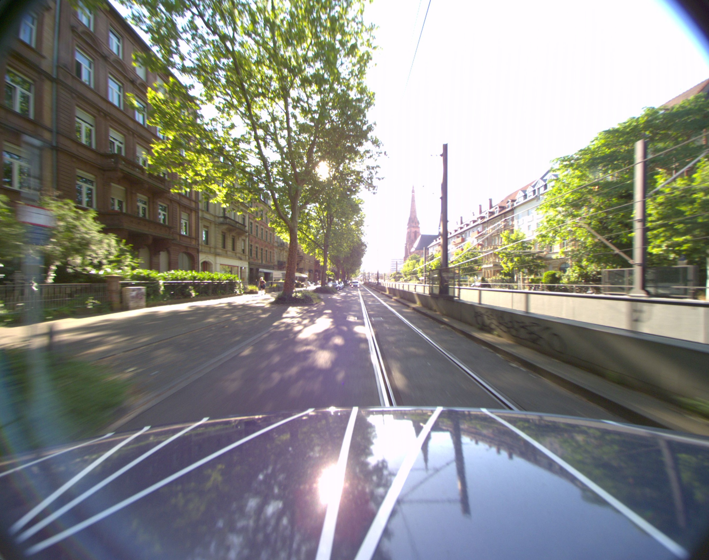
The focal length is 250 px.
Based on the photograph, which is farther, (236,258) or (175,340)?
(236,258)

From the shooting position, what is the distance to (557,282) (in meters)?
30.6

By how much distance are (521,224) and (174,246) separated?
5296cm

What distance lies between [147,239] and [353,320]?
17.2 meters

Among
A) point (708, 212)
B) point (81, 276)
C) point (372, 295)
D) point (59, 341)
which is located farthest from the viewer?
point (372, 295)

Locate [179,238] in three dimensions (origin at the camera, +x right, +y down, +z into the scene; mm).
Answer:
(-16178, -4073, 22846)

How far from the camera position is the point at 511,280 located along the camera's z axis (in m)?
46.2

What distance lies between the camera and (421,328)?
863 cm

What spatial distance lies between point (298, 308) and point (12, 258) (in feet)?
41.6

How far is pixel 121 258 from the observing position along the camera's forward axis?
1287 centimetres

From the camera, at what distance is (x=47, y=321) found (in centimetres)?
790

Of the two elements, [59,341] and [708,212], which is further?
[708,212]

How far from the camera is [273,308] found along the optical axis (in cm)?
1407

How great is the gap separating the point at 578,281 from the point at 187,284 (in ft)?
122

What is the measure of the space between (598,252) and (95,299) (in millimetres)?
37122

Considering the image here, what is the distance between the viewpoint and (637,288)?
395 inches

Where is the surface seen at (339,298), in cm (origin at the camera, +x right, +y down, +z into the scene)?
(-151, 142, 2272)

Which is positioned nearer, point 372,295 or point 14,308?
point 14,308

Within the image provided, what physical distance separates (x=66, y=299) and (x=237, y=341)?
9791 millimetres

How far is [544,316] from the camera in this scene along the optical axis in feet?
49.5

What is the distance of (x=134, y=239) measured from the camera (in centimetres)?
1775

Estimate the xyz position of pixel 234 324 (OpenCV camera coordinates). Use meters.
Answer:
(-4.43, 1.54, 9.06)

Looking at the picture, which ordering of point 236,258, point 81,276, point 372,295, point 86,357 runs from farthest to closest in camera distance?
point 236,258
point 372,295
point 81,276
point 86,357
